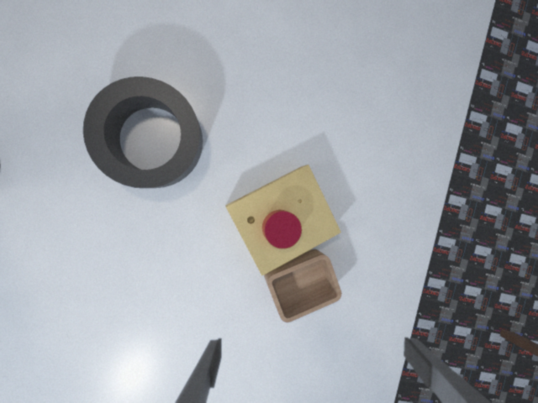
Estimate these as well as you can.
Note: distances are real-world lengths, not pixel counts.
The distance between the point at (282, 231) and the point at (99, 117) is 22 cm.
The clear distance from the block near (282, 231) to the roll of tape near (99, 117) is 6 cm.
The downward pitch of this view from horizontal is 81°.
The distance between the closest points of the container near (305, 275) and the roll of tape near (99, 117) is 15 cm.
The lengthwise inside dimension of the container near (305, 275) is 7 cm.
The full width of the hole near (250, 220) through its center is 1 cm.
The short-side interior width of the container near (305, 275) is 5 cm.
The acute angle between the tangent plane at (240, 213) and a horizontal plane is 0°.
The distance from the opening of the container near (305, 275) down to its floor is 3 cm.
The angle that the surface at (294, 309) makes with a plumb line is 1°.
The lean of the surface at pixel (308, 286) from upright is 90°.
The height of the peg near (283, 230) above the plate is 2 cm.
